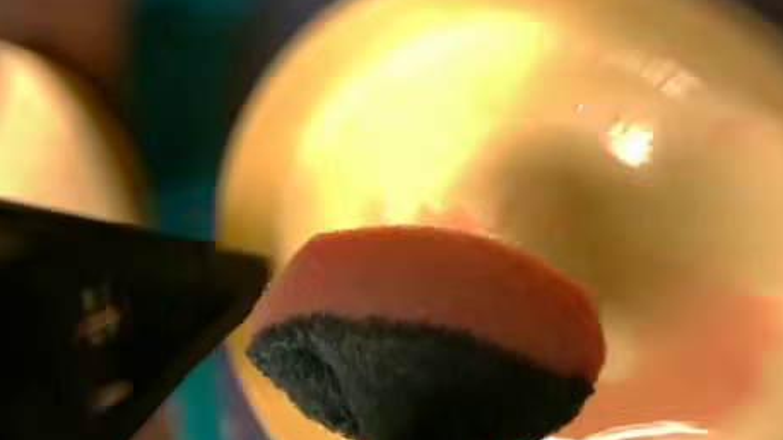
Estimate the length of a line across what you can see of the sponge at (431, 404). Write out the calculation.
True span ≈ 4.6 cm
Opposite edges: (294, 404), (582, 404)
Span in pixels = 582 - 294 = 288 px
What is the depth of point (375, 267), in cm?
8.3
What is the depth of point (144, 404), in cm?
15.3
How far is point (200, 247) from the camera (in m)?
0.17
